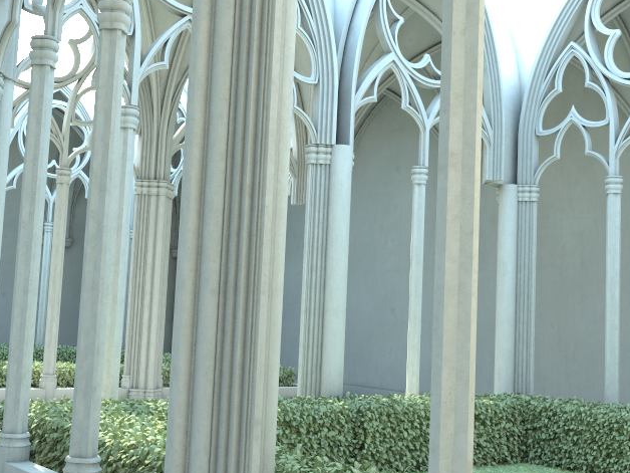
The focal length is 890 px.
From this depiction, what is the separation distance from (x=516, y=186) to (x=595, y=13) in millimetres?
2764

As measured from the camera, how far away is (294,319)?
24.7 metres

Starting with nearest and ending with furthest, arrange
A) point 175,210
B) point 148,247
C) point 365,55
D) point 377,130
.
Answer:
1. point 148,247
2. point 365,55
3. point 377,130
4. point 175,210

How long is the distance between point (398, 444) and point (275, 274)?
240 inches

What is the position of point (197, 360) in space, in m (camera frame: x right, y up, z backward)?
(-0.62, -0.65, -4.69)

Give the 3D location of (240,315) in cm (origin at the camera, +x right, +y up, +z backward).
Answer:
(-39, -42, -466)

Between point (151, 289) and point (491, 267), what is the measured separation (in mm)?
8133

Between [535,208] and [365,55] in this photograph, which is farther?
[365,55]

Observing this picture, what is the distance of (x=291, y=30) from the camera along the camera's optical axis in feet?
16.9

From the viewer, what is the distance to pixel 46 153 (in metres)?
7.34

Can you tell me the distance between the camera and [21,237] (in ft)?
23.5

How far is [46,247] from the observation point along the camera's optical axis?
74.1ft

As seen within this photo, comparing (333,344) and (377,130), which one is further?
(377,130)

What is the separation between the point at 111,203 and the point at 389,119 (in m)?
16.8

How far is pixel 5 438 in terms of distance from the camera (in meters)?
6.99

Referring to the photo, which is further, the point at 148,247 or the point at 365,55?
the point at 365,55

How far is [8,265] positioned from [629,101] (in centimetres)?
1795

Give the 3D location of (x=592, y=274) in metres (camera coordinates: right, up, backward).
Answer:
(5.41, -0.74, -17.63)

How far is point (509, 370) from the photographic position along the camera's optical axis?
44.3 feet

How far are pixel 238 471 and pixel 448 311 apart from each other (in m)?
1.66

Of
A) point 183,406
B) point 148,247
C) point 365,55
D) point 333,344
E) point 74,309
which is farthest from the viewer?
point 74,309

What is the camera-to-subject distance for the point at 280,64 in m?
4.91

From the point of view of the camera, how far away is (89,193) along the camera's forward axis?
623cm
